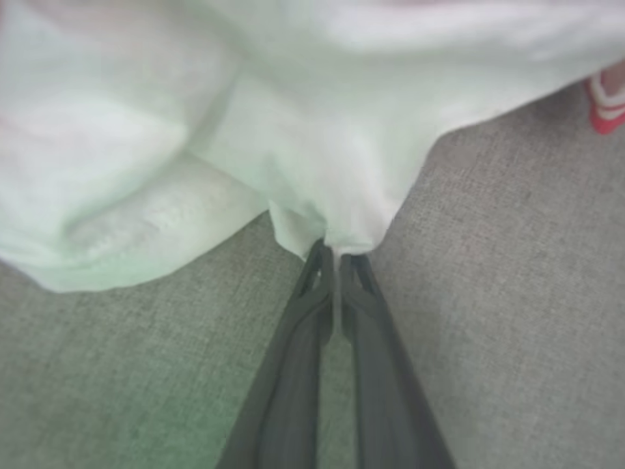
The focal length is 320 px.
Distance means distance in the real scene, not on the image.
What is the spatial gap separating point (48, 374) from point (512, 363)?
0.129 metres

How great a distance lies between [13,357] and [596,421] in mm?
174

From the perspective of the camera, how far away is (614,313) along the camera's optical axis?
91 millimetres

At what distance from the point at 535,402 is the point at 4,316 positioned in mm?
152

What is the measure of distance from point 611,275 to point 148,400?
0.141 m

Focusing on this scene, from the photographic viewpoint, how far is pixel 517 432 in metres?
0.091

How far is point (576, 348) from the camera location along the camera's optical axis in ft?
0.298

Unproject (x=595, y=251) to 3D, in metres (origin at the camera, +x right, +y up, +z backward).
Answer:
(0.089, -0.005, -0.090)

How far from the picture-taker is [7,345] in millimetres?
89

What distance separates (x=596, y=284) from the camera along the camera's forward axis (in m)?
0.090

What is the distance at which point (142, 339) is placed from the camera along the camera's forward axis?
0.088 meters

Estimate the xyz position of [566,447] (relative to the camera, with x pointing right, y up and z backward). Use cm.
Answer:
(8.2, -7.0, -9.3)

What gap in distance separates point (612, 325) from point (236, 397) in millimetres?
118

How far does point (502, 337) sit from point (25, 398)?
13.4 cm

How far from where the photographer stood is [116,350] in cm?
8.8

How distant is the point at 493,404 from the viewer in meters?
0.091

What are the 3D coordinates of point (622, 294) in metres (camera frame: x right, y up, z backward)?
(0.100, -0.020, -0.091)

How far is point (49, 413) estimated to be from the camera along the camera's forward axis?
89 mm
